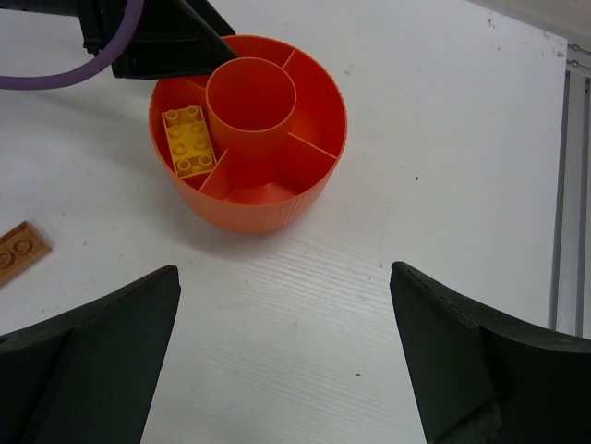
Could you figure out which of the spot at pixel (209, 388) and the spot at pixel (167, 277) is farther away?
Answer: spot at pixel (209, 388)
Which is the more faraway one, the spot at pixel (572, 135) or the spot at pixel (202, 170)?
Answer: spot at pixel (572, 135)
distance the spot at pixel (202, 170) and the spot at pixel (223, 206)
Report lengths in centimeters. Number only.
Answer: 3.3
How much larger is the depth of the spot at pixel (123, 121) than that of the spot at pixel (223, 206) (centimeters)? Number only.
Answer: 10.0
